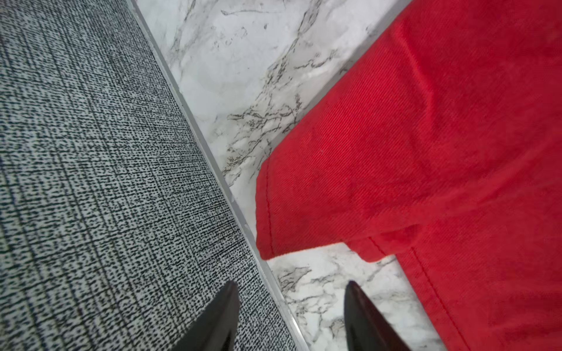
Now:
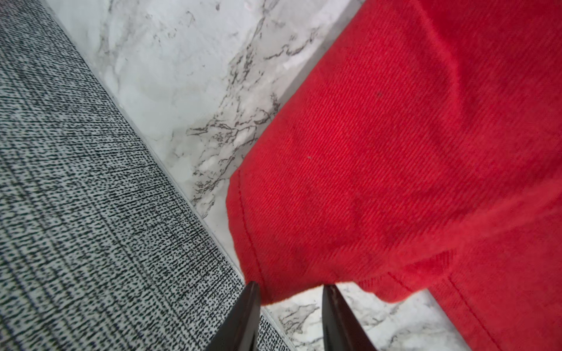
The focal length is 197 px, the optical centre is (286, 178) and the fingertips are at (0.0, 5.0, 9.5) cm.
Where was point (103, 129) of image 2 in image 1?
[160, 108]
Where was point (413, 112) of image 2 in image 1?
[399, 124]
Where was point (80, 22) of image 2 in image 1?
[161, 26]
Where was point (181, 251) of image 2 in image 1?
[206, 215]
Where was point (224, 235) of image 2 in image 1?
[245, 201]
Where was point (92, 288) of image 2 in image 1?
[142, 224]
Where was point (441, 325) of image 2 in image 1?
[406, 294]
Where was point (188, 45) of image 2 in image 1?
[239, 52]
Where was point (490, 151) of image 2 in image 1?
[448, 155]
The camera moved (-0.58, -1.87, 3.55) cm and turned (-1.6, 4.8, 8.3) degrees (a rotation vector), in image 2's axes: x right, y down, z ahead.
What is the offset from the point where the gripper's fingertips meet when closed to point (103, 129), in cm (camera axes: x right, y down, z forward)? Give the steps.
In image 1: (160, 108)
Lens distortion: small
Without the rotation = (160, 108) rotated by (1.6, -4.8, -8.3) degrees = (124, 119)
Parallax in x = 124 - 103 = 21 px
Pixels from centre = 124 - 286 = -162 px
Depth = (focal length · move right - pixels from centre · move ahead) / parallax = (197 · (-0.58) - (-162) · 3.55) / 21 = (-114.26 - (-575.1)) / 21 = 460.84 / 21 = 21.9 cm
Right of the camera ≈ -20.5 cm
Down from the camera ≈ -5.2 cm
From the fingertips = (right, down, depth) - fingertips = (-20.5, -5.2, 21.9) - (0.0, 5.0, 9.5) = (-20.5, -10.2, 12.4) cm
If I closed now, would that point be between the fingertips? no
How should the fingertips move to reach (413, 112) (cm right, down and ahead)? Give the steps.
In image 1: (399, 124)
Lens distortion: small
Without the rotation = (399, 124) rotated by (1.6, -4.8, -8.3) degrees = (370, 106)
Parallax in x = 370 - 413 = -43 px
Pixels from centre = 370 - 286 = 84 px
Depth = (focal length · move right - pixels from centre · move ahead) / parallax = (197 · (-0.58) - 84 · 3.55) / (-43) = (-114.26 - 298.2) / (-43) = -412.46 / (-43) = 9.6 cm
Right of the camera = (x - centre x) · depth / focal length = (413 - 286) · 9.6 / 197 = 6.2 cm
Down from the camera = (y - centre y) · depth / focal length = (112 - 178) · 9.6 / 197 = -3.2 cm
From the fingertips = (right, down, depth) - fingertips = (6.2, -3.2, 9.6) - (0.0, 5.0, 9.5) = (6.2, -8.2, 0.1) cm
If I closed now, would that point be between the fingertips? no
